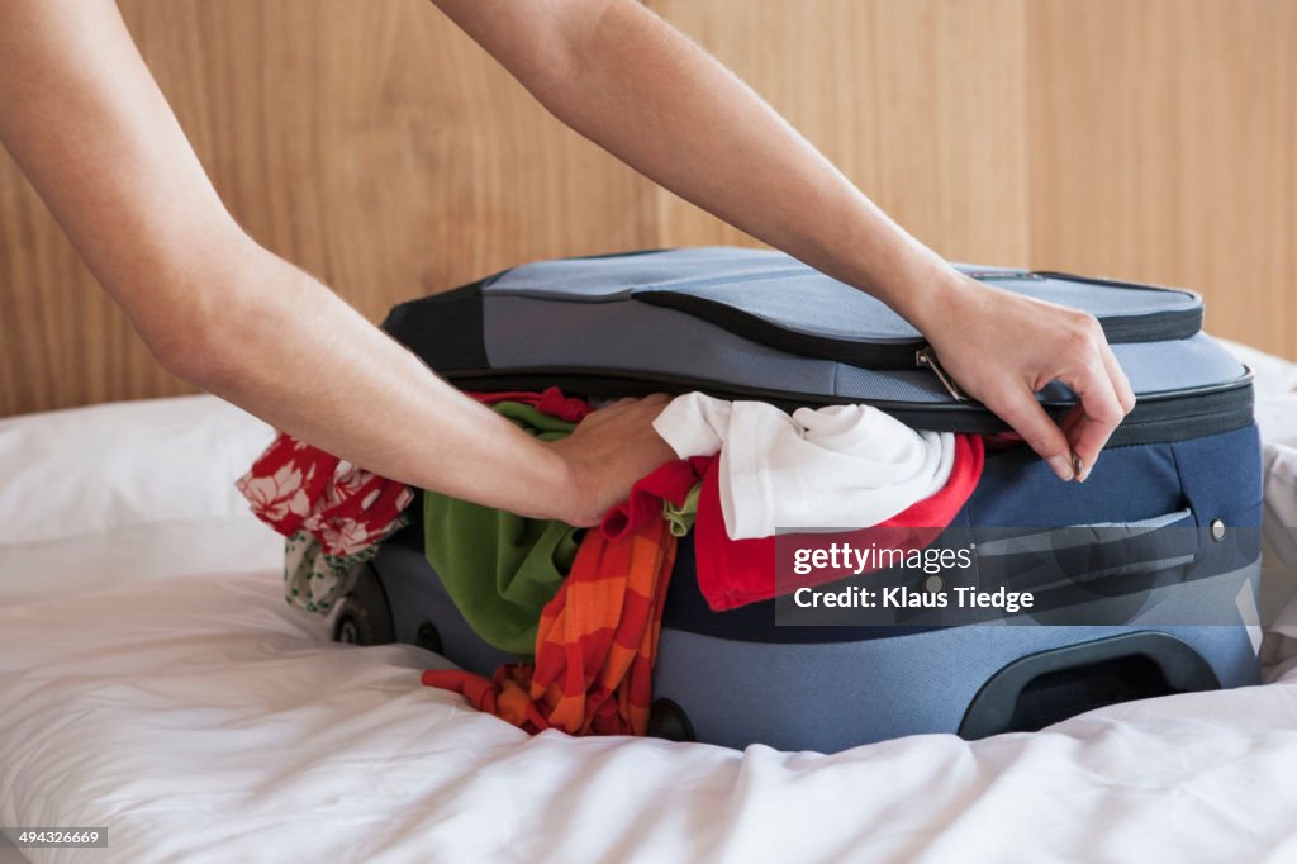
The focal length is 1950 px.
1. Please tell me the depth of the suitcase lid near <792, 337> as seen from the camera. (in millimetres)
1123 mm
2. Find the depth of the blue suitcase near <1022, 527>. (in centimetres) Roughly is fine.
114 cm
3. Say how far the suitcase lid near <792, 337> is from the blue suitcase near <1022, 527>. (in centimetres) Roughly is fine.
18 cm
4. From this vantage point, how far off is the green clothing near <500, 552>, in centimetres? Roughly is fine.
120 cm
